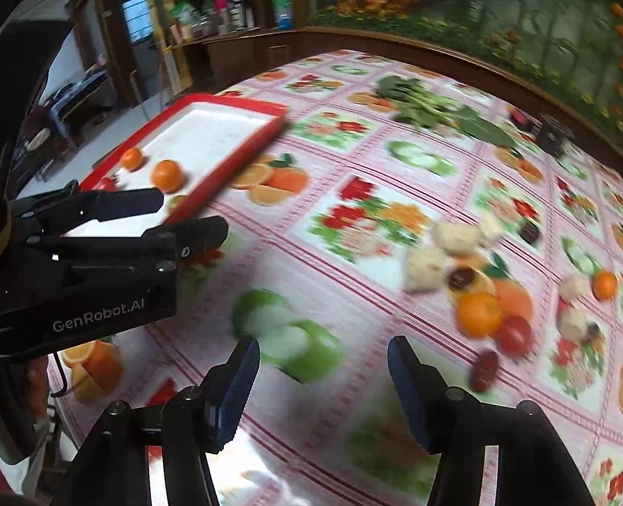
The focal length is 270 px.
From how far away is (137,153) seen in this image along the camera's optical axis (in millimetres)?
286

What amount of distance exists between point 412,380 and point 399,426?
89mm

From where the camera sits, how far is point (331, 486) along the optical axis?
0.384ft

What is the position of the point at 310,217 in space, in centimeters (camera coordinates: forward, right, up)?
(23.7, -0.1, 3.2)

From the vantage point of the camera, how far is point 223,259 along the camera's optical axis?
217mm

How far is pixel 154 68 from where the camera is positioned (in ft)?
9.219

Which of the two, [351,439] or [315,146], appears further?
[315,146]

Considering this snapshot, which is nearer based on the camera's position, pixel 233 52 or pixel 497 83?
pixel 497 83

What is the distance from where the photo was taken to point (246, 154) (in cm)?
27.4

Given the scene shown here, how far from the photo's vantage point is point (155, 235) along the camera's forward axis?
3.89 inches

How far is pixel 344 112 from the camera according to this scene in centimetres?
35.5

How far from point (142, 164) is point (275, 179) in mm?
204

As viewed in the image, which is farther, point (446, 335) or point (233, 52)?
point (233, 52)

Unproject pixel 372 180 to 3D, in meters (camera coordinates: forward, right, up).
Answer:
(0.262, 0.061, 0.074)

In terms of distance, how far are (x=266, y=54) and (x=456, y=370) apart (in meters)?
1.615

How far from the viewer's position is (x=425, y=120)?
0.331m

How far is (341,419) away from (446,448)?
0.355ft

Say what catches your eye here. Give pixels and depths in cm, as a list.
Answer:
- dark red date-like fruit (484, 370): 13.8 cm
